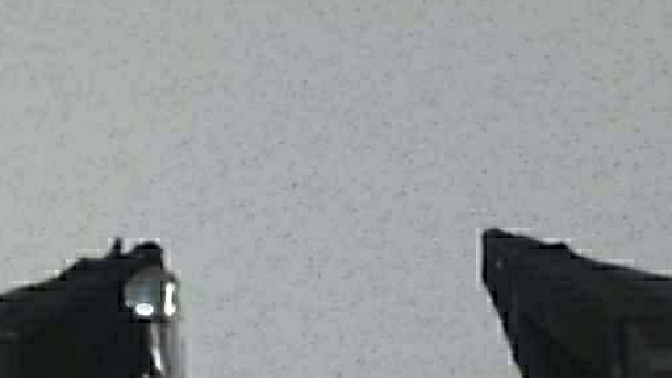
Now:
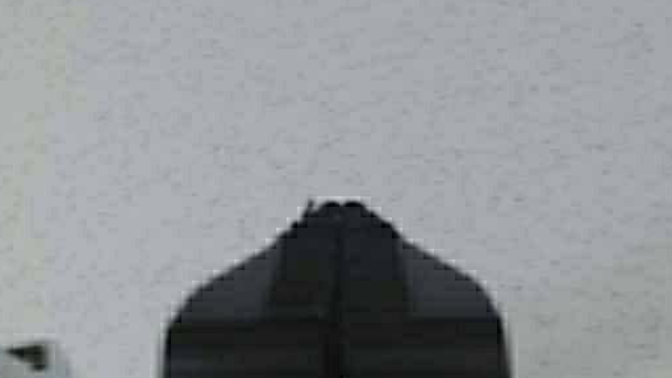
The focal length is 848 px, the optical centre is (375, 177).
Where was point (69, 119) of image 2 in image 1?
[72, 174]
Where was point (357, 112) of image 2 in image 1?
[352, 188]
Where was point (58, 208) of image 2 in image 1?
[54, 260]
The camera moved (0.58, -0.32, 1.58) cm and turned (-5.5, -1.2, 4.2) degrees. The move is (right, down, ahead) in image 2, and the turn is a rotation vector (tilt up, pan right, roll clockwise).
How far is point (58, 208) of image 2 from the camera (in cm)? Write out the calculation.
In image 1: (54, 260)
Lens distortion: small
Corrected for the turn = (54, 260) rotated by (5.5, 1.2, -4.2) degrees = (80, 200)
Parallax in x = 80 - 58 = 22 px
Pixels from centre = 80 - 375 = -295 px
Depth = (focal length * move right - pixels from centre * move ahead) / parallax = (848 * 0.58 - (-295) * 1.58) / 22 = (491.84 - (-466.1)) / 22 = 957.94 / 22 = 43.5 cm
